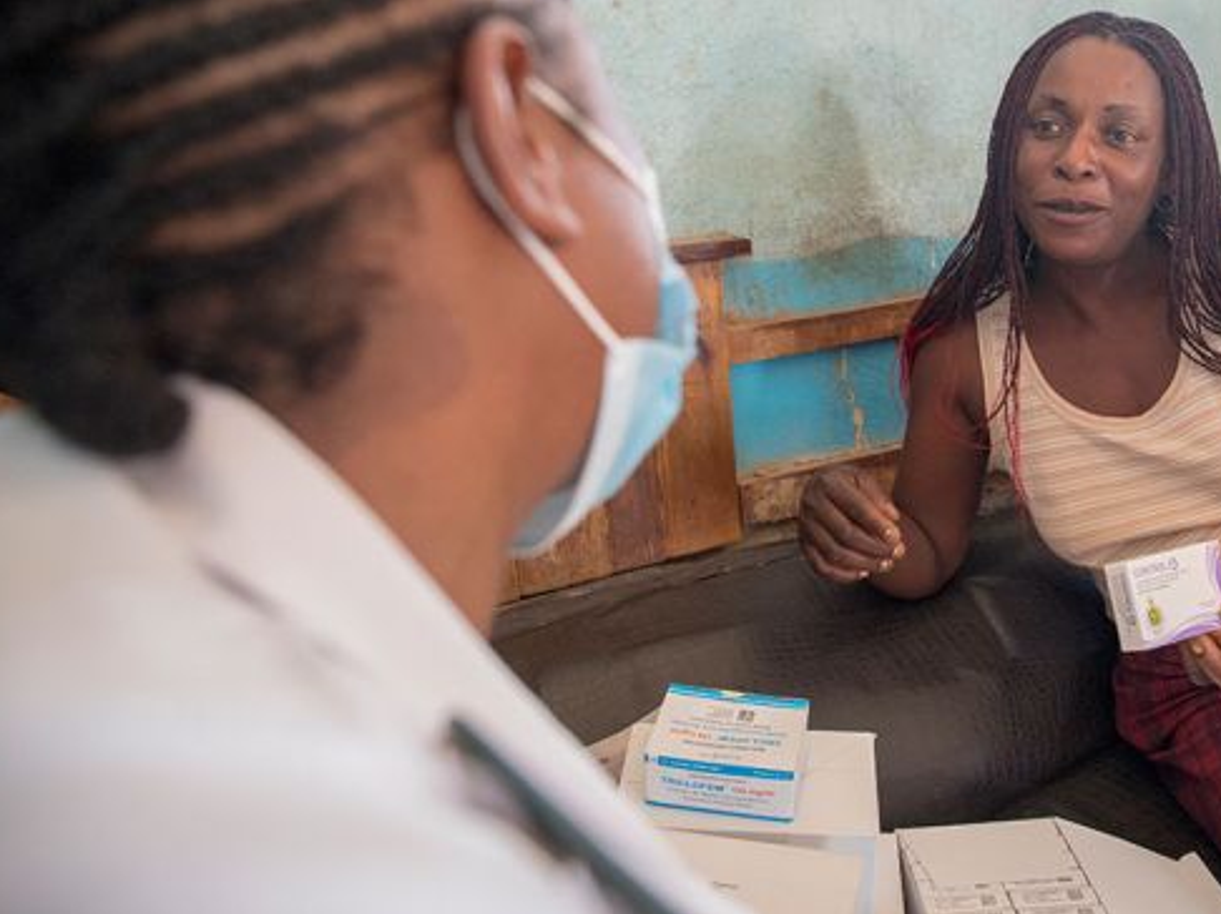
<question>What would you say the width of the medicine box located at (727, 752) is in mm? Return JSON.</question>
<answer>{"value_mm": 106}</answer>
<question>Need depth of the mask ear loop located at (526, 234) from the camera. Answer in mm. Return JSON.</question>
<answer>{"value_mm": 569}</answer>
<question>Estimate how far from the lens the medicine box located at (727, 752) is. Answer in mm. Return JSON.</question>
<answer>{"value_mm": 1030}</answer>
<question>how far is it the striped tank top located at (1151, 468) to the mask ear loop located at (526, 234)
Answer in mm. Return JSON.</question>
<answer>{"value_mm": 774}</answer>
